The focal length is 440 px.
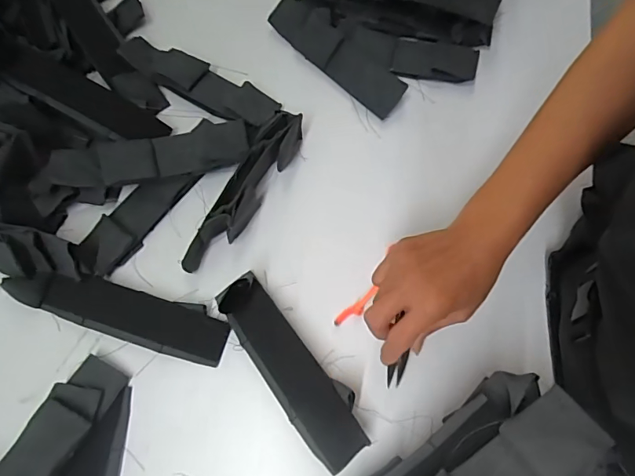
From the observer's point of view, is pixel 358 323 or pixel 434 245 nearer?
pixel 434 245

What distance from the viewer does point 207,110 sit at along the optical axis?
51.3cm

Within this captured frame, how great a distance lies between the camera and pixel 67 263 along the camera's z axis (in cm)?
42.1

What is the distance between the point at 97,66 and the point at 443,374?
531 mm

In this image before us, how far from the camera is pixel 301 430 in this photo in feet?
1.207

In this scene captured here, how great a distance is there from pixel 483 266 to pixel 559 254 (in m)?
0.147

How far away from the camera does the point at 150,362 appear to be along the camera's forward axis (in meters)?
0.417

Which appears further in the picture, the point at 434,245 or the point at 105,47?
the point at 105,47

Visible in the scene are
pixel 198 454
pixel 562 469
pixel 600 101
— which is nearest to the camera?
pixel 562 469

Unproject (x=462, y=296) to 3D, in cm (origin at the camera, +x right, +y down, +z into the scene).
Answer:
(10.4, 4.2, 31.4)

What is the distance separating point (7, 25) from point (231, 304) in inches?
18.34

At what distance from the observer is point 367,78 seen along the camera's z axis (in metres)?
0.490

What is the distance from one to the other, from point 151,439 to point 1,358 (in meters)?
0.170

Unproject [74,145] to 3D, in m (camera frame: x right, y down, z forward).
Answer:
(-0.265, -0.101, 0.486)

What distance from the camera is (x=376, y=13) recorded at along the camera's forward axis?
0.529 metres

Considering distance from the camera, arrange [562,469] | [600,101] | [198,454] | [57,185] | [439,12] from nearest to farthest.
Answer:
[562,469] < [600,101] < [198,454] < [57,185] < [439,12]

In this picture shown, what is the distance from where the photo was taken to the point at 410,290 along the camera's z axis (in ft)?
1.044

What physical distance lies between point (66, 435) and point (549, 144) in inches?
17.70

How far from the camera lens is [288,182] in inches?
19.33

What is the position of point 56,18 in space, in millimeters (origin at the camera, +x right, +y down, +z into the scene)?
(-308, -260, 528)

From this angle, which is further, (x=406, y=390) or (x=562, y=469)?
(x=406, y=390)

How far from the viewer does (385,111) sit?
49.7cm

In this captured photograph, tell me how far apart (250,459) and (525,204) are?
316 mm
